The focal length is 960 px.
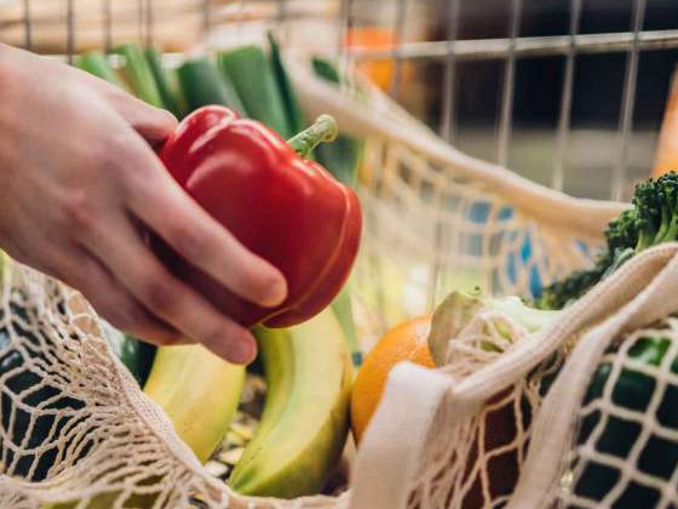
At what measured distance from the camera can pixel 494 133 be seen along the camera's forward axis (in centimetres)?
177

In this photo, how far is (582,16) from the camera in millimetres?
1639

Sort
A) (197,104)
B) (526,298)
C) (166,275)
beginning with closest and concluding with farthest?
(166,275), (526,298), (197,104)

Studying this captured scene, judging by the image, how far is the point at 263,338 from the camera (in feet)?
2.53

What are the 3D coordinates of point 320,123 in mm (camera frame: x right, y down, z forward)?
(-12, -83, 604)

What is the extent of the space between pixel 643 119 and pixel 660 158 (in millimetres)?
225

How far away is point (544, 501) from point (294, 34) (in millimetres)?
842

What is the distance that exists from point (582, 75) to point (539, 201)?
0.95m

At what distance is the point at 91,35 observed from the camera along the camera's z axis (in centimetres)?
105

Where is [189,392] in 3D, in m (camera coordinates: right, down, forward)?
(-0.10, 0.09, 0.66)

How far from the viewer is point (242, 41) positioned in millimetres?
1044

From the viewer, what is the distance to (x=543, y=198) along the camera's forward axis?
83cm

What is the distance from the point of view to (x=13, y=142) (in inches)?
17.9

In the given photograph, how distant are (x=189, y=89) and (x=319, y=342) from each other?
1.16 ft

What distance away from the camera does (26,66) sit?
1.56 ft

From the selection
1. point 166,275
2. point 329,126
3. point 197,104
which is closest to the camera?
point 166,275

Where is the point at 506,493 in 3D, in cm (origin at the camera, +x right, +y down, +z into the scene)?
(9, 13, 53)

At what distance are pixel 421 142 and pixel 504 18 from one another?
2.32 feet

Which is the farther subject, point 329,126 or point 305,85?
point 305,85

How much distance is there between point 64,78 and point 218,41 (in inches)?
24.5

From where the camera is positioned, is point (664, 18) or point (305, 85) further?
point (664, 18)

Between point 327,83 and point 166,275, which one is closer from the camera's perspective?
point 166,275

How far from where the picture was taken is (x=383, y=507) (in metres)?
0.42
